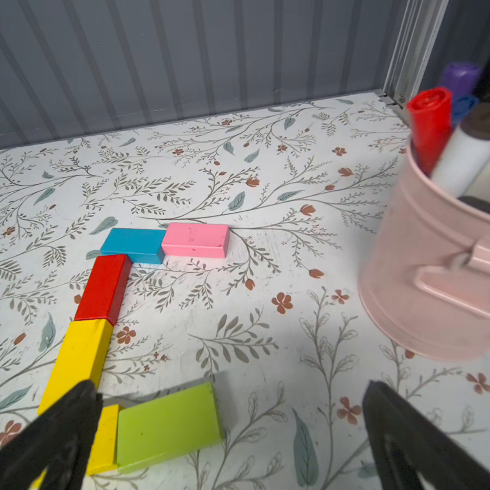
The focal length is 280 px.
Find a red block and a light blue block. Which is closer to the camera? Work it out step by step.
Red block: pixel (102, 298), depth ≈ 22.8 cm
Light blue block: pixel (134, 242), depth ≈ 26.6 cm
Comparison: 22.8 < 26.6
Closer to the camera: red block
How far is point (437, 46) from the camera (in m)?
0.386
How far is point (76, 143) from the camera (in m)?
0.441
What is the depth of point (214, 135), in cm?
41.1
